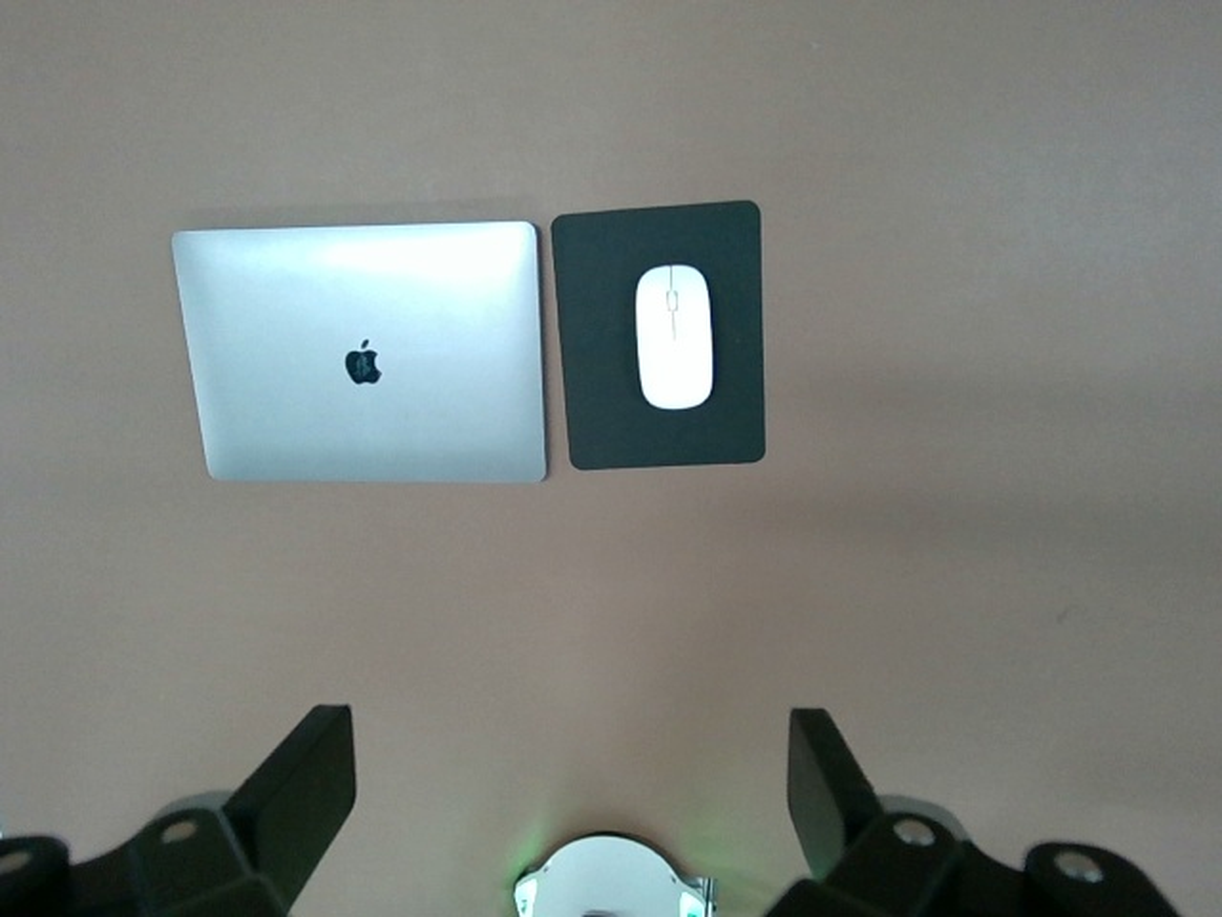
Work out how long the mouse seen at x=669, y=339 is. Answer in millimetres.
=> Approximately 114 mm.
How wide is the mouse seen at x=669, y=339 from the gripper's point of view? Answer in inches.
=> About 2.4 in.
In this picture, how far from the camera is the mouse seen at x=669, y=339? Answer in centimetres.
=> The mouse seen at x=669, y=339 sits about 58.1 cm away.
